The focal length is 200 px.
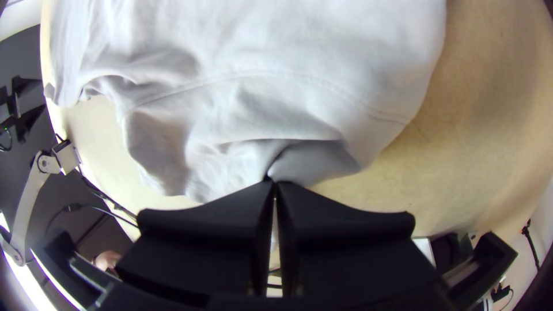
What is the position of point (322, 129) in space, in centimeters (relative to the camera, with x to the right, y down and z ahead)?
(2.2, -0.1, 9.4)

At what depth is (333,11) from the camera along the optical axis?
0.248 feet

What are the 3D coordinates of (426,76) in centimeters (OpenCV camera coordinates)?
(7.4, -2.7, 7.3)

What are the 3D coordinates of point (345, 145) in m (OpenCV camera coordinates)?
(0.036, 0.007, 0.096)

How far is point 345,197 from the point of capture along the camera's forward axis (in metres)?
0.128

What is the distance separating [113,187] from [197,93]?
0.298 metres

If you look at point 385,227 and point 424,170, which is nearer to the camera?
point 385,227

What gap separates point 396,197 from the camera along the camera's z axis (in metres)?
0.117

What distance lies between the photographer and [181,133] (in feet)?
0.404

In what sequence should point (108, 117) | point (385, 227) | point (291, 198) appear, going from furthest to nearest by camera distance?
1. point (108, 117)
2. point (291, 198)
3. point (385, 227)

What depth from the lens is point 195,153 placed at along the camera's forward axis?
0.129m

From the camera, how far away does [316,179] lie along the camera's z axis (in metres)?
0.106

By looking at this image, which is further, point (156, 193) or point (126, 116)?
point (156, 193)

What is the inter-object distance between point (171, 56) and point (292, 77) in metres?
0.075

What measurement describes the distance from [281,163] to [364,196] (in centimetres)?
6.9

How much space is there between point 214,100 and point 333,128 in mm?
68

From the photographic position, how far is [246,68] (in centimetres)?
9.9

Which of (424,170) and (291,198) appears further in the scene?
(424,170)

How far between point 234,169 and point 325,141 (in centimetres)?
6.0

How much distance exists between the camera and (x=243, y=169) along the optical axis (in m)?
0.119

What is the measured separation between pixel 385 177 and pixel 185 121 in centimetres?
13.5

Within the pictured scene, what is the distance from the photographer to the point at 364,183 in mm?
119

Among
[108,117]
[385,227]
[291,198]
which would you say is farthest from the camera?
[108,117]
